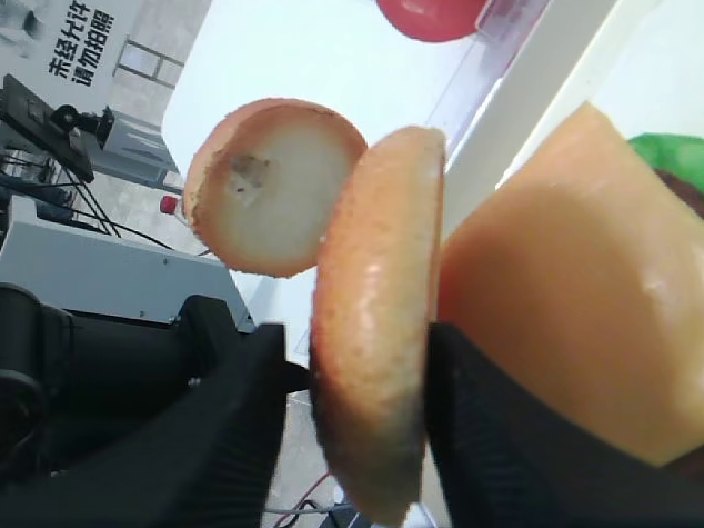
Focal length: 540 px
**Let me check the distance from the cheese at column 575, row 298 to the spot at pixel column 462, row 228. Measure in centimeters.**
roughly 4.7 centimeters

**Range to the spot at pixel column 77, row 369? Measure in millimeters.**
roughly 347 millimeters

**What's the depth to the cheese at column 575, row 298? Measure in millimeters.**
roughly 144 millimeters

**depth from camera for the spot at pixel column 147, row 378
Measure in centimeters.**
roughly 37.5 centimeters

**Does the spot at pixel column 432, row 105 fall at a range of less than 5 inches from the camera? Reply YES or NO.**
NO

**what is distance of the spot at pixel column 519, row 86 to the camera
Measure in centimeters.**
roughly 22.5 centimeters

